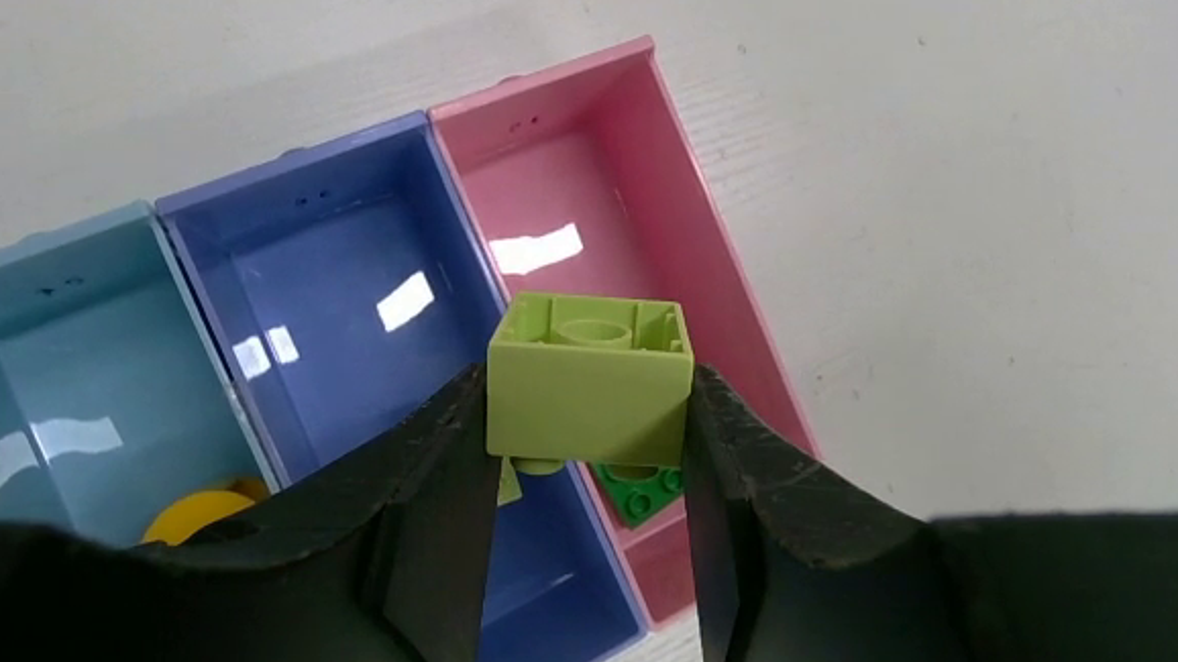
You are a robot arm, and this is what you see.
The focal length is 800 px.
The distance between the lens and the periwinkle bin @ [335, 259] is two hundred eighty-three millimetres.
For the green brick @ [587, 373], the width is thirty-one millimetres.
